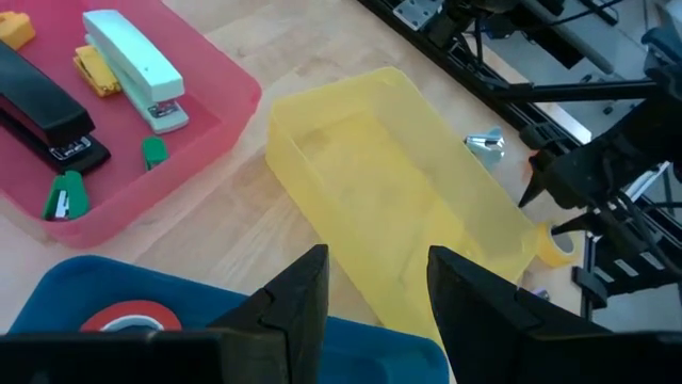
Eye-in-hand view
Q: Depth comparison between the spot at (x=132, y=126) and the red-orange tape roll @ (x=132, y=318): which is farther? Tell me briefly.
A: the spot at (x=132, y=126)
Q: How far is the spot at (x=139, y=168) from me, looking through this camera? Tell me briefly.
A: 0.292 m from the camera.
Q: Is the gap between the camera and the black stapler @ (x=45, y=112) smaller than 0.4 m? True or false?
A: true
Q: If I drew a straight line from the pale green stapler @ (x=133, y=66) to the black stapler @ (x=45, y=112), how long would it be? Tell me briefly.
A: About 0.077 m, straight-line.
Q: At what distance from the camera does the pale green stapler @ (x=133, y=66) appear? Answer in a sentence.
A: The camera is 0.279 m from the pale green stapler @ (x=133, y=66).
